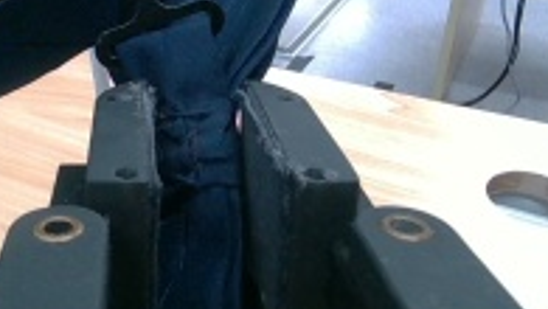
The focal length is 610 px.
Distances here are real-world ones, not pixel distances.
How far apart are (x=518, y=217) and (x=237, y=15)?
286 millimetres

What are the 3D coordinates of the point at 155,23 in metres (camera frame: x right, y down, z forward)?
(-0.026, -0.029, 0.130)

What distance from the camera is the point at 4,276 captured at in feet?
0.194

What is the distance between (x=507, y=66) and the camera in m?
1.680

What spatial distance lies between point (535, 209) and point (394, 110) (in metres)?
0.112

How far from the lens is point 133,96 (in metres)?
0.098

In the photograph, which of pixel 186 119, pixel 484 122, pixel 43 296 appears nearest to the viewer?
pixel 43 296

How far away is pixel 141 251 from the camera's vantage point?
0.077m

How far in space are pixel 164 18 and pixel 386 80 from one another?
1.636 metres

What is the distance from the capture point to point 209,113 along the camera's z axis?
0.114 m

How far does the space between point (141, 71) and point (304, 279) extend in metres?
0.061

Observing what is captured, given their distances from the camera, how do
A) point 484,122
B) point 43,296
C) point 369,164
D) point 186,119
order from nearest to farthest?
point 43,296 < point 186,119 < point 369,164 < point 484,122

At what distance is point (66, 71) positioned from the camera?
0.493 meters

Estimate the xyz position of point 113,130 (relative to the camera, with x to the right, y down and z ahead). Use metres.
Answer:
(-0.023, -0.003, 0.086)

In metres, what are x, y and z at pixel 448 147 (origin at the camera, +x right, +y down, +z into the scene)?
(0.110, -0.006, 0.430)

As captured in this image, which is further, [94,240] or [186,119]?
[186,119]

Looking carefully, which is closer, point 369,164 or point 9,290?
point 9,290

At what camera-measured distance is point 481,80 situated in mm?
1725

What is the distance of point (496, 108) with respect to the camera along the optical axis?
64.68 inches

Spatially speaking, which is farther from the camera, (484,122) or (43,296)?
(484,122)

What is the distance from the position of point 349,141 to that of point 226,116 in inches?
12.58

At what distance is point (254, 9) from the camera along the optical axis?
140 millimetres
